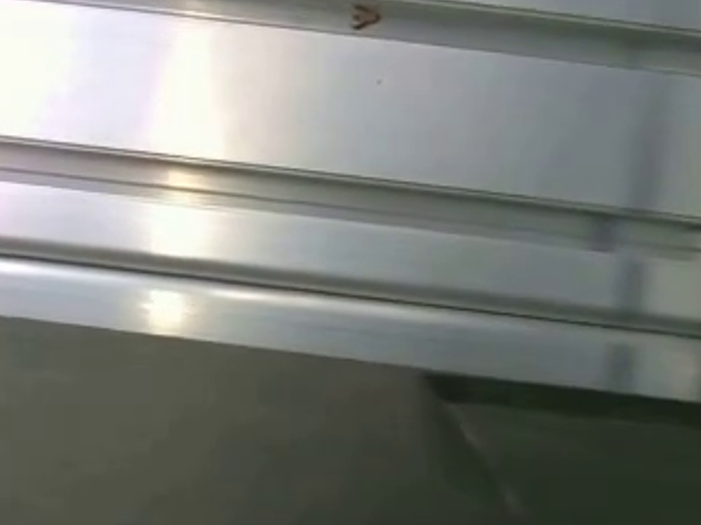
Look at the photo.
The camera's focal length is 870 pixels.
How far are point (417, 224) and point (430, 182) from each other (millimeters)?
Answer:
About 17 mm, straight-line.
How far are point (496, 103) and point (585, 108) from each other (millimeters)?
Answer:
About 20 mm, straight-line.
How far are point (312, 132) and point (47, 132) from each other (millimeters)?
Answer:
About 59 mm, straight-line.
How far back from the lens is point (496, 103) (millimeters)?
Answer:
Maybe 199 mm.
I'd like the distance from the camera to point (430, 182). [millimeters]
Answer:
200 mm or so.
